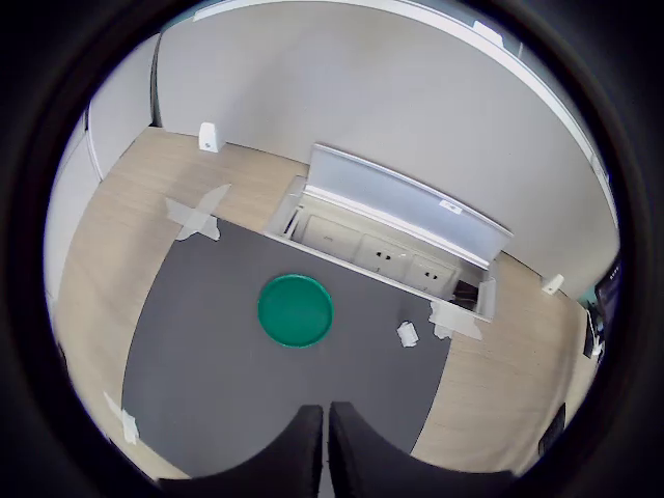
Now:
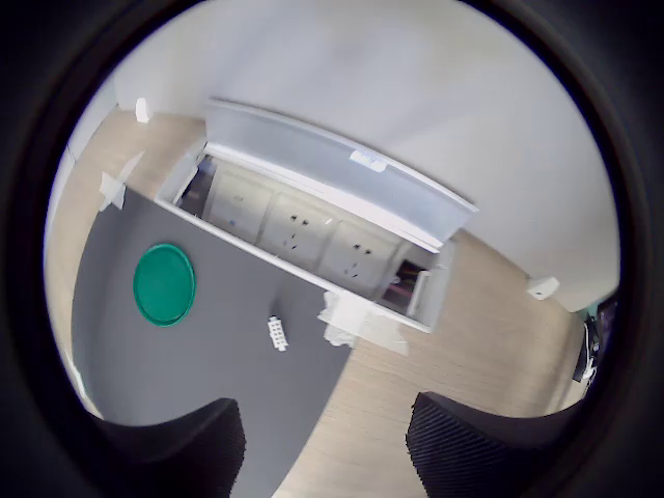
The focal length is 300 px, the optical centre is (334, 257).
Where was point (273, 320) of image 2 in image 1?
[406, 323]
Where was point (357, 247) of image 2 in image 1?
[427, 274]
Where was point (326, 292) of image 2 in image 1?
[431, 301]
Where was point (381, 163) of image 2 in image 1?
[459, 208]
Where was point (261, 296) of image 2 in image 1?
[388, 309]
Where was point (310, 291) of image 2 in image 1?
[421, 302]
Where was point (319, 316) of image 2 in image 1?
[429, 319]
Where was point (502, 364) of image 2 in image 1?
[534, 341]
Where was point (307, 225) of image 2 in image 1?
[390, 259]
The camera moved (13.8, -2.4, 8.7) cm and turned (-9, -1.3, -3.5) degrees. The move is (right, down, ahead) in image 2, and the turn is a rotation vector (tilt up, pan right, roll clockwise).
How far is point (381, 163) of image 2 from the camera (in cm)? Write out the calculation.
Match in image 1: (459, 208)
Lens distortion: too large to triangulate
Depth ~ 25.3 cm
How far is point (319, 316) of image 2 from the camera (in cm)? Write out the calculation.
Match in image 1: (429, 319)
Lens distortion: too large to triangulate
Depth ~ 26.8 cm
